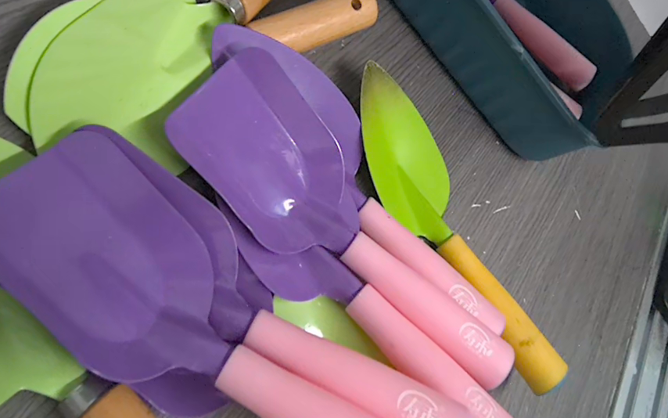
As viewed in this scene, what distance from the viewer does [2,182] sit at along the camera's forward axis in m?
0.186

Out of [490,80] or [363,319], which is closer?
[363,319]

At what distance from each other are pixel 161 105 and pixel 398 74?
16.8cm

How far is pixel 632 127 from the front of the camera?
0.312 meters

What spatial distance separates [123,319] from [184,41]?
12.1 centimetres

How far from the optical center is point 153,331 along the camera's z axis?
201 millimetres

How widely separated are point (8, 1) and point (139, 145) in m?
0.078

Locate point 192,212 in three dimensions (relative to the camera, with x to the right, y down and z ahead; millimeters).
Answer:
(-57, 1, 222)

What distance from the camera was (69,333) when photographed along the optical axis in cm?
18.1

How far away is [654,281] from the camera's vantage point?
460 mm

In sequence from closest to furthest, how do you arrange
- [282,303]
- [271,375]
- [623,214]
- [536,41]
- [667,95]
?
[271,375], [282,303], [667,95], [536,41], [623,214]

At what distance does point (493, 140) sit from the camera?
386 millimetres

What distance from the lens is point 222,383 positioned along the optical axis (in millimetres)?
201

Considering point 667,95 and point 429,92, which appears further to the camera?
point 429,92

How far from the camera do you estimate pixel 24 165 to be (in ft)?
0.636

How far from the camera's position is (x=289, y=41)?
0.907ft

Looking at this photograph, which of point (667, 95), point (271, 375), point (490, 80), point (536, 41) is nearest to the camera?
point (271, 375)

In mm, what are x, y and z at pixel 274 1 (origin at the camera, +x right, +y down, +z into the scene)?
(-34, -114, 307)

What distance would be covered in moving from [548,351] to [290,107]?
0.195 meters

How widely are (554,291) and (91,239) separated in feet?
1.021

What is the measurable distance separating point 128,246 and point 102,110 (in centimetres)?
5.7

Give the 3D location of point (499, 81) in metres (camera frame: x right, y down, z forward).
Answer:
(0.114, -0.082, 0.347)

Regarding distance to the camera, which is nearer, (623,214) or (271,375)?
(271,375)
